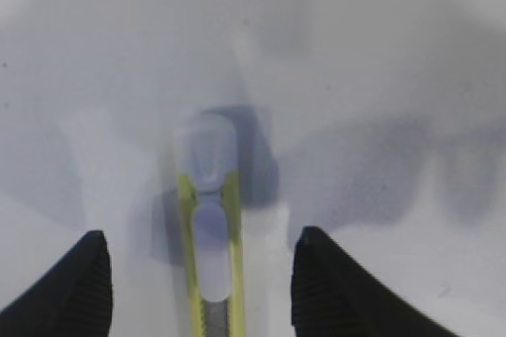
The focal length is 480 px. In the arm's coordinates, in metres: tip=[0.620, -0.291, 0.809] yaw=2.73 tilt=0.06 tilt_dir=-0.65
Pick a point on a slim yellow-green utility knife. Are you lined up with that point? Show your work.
Slim yellow-green utility knife: at (212, 319)
Where the gripper would land: (198, 243)
Offset right in the picture ≈ 0.003 m
Offset up in the picture ≈ -0.025 m
Picture right, in the arm's axes = (cos(yaw), sin(yaw)) = (cos(2.73), sin(2.73)) = (-0.916, 0.400)
Picture up, in the arm's axes = (-sin(yaw), cos(yaw)) = (-0.400, -0.916)
Move = offset right * picture right + offset up * picture up = 0.003 * (-0.916, 0.400) + (-0.025) * (-0.400, -0.916) = (0.007, 0.024) m
Goal = tip + move = (0.620, -0.291) + (0.007, 0.024) = (0.627, -0.267) m
Length of the move = sqrt(0.007^2 + 0.024^2) = 0.025 m
Lined up (within 0.02 m)? 0.025 >= 0.02, so no
